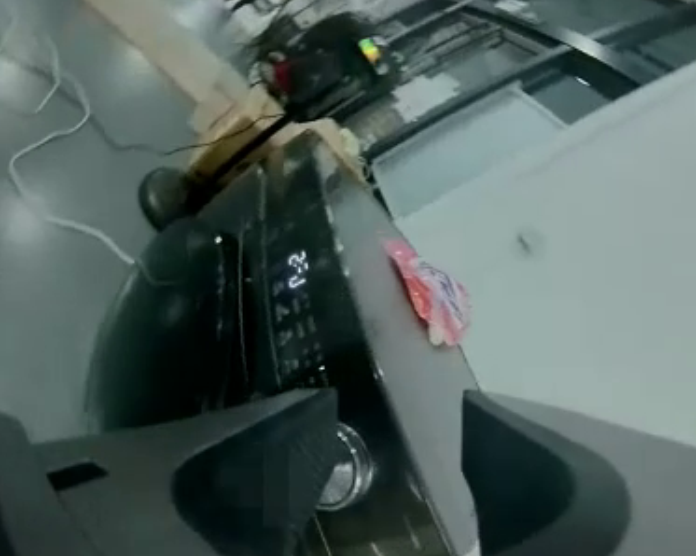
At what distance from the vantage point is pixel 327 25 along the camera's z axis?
93.42 inches

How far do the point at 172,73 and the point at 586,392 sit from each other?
107.70 inches

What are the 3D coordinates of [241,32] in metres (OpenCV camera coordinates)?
(-1.661, -3.378, 3.123)

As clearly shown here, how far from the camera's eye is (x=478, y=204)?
102.7 cm

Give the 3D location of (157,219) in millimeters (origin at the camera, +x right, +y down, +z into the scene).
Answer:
(-779, -222, 1055)

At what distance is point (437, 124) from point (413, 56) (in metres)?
1.134

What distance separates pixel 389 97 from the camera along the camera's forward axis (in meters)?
2.193

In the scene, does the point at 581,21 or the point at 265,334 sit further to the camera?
the point at 581,21

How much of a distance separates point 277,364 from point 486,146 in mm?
1763

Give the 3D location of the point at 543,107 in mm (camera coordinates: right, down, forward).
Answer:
(1234, -1113, 1342)

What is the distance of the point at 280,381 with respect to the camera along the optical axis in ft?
0.842

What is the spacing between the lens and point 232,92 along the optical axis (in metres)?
2.096

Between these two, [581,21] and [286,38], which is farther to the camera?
[286,38]

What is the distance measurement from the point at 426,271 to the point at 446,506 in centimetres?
38.4

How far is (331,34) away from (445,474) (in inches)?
136.46

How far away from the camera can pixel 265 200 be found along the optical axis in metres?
0.401

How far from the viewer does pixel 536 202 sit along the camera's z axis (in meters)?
0.885

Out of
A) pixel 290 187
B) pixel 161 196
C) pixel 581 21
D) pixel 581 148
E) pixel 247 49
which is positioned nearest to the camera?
pixel 290 187

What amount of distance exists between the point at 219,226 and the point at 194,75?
2.157 meters

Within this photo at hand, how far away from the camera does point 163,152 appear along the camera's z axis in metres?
1.272

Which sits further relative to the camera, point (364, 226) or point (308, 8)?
point (308, 8)

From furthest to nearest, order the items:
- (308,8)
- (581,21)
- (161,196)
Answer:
(308,8) > (581,21) > (161,196)

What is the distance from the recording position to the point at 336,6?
106.17 inches
